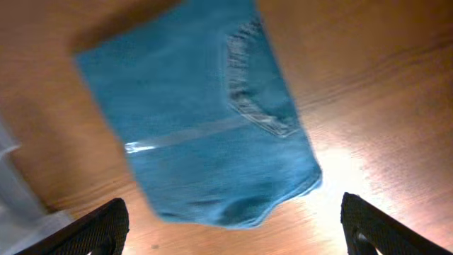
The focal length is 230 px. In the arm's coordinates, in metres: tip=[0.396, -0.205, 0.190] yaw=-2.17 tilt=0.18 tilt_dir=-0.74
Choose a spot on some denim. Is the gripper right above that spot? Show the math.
Denim: at (205, 127)
Spot straight below the gripper: (221, 118)
Offset right in the picture ≈ -0.020 m
Offset up in the picture ≈ -0.012 m
Picture right, in the arm's axes = (cos(yaw), sin(yaw)) = (cos(-2.17), sin(-2.17)) = (-0.564, -0.826)
Picture up, in the arm's axes = (-sin(yaw), cos(yaw)) = (0.826, -0.564)
Move = offset right × picture right + offset up × picture up = -0.020 × (-0.564, -0.826) + (-0.012) × (0.826, -0.564) = (0.001, 0.023) m
Goal = tip + move = (0.396, -0.205) + (0.001, 0.023) = (0.397, -0.182) m
Length of the move = √(0.001² + 0.023²) = 0.023 m
Lined up (within 0.02 m)? 0.023 ≥ 0.02, so no
